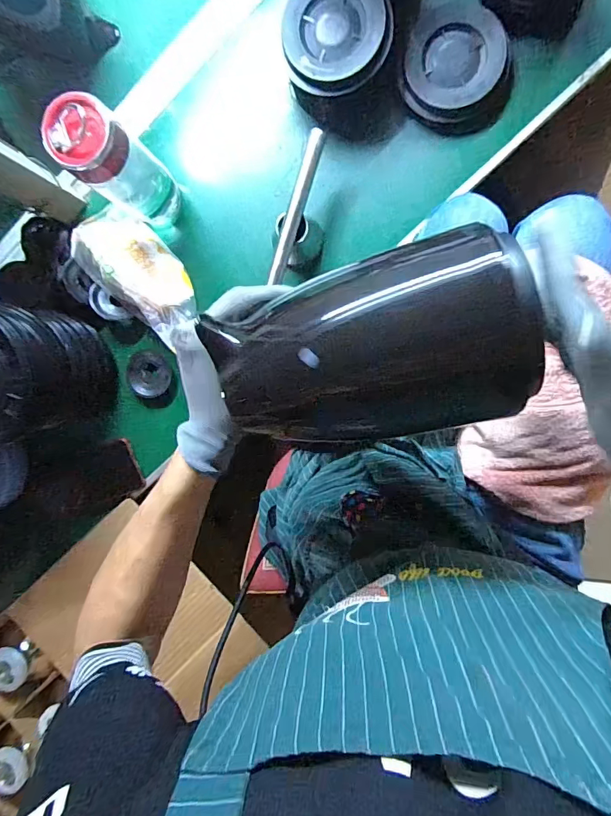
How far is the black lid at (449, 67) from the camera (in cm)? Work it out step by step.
Opposite edges: (455, 0), (455, 135)
Real span ≈ 15.3 cm
Span in the image = 135 - 0 = 135 px
Focal length ≈ 430 px
Depth = focal length · real span / span in the image = 430 · 15.3 / 135 = 48.7 cm
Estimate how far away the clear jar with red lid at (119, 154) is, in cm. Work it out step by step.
Opposite edges: (49, 104), (175, 223)
Real span ≈ 18.9 cm
Span in the image = √((175 - 49)² + (223 - 104)²) = 173 px
Depth = focal length · real span / span in the image = 430 · 18.9 / 173 = 47.0 cm
